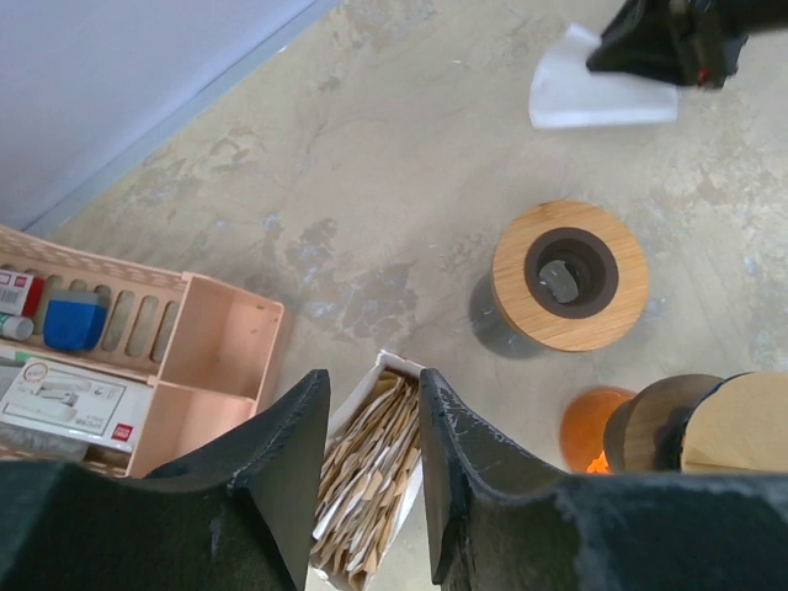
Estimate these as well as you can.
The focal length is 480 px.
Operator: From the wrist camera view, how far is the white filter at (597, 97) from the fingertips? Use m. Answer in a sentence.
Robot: The gap from the gripper tips to the white filter at (597, 97) is around 0.340 m.
